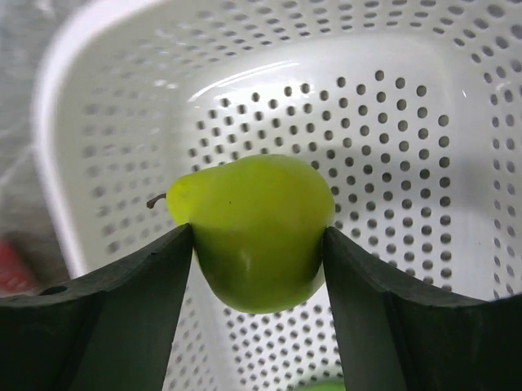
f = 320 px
open gripper how much for the green pear-shaped fruit?
(A) 13.6 cm (B) 28.3 cm (C) 6.6 cm (D) 3.2 cm
C
